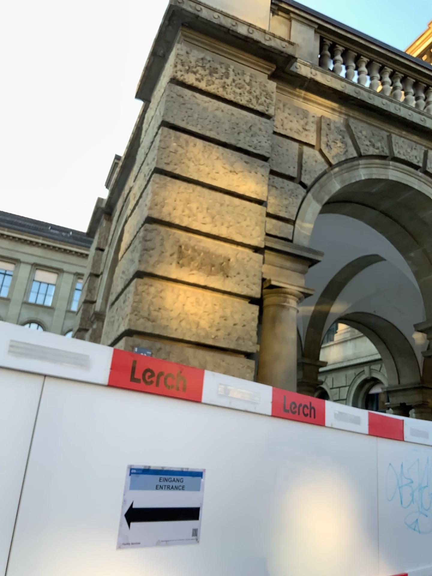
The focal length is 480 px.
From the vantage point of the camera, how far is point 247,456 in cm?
237

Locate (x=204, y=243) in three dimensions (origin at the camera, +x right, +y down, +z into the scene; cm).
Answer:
(-9, -35, 436)

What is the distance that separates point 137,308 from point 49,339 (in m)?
2.27

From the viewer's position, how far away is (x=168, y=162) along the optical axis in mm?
4477

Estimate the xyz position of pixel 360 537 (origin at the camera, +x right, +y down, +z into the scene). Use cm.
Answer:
(87, 154, 292)

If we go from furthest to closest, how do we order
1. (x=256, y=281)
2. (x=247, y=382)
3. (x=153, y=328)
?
(x=256, y=281) → (x=153, y=328) → (x=247, y=382)

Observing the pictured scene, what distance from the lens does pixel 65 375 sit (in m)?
1.77

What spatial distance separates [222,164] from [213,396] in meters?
2.95

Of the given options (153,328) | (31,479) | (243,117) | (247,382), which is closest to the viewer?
(31,479)

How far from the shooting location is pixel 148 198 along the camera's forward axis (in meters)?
4.34

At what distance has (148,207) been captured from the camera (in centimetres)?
429

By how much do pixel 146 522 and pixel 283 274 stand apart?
3.29 m

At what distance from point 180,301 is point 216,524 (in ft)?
7.16

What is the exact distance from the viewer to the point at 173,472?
2.03 metres

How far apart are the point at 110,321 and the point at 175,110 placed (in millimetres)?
2142

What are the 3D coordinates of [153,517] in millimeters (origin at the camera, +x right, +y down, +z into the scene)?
(-248, 939, 1927)

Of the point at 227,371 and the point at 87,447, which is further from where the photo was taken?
the point at 227,371

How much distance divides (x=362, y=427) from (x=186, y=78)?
11.9 feet

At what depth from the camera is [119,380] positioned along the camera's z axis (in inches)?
75.2

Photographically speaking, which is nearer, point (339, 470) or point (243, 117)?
point (339, 470)

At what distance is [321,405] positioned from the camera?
9.40ft

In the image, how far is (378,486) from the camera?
10.4ft

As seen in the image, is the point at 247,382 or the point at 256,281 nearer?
the point at 247,382
